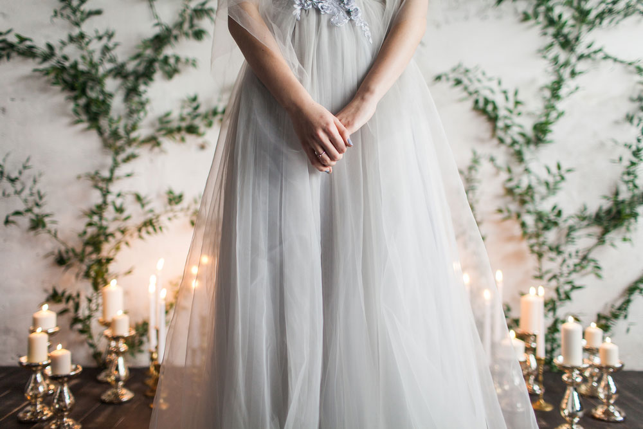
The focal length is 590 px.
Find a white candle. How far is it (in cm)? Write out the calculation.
Pixel: (162, 325)
Edge pixels: (161, 361), (163, 288)
Span in the image = √((163 - 161)² + (361 - 288)²) = 73 px
Actual span ≈ 19.8 cm
Distance from the camera = focal length × actual span / span in the image = 590 × 19.8 / 73 = 160.0 cm
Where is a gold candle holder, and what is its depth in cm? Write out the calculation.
Pixel: (117, 370)
Edge pixels: (116, 403), (119, 335)
Span in the image = √((119 - 116)² + (403 - 335)²) = 68 px
Actual span ≈ 18.2 cm
Distance from the camera = focal length × actual span / span in the image = 590 × 18.2 / 68 = 157.9 cm
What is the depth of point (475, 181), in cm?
182.4
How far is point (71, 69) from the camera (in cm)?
176.8
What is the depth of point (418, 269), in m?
0.992
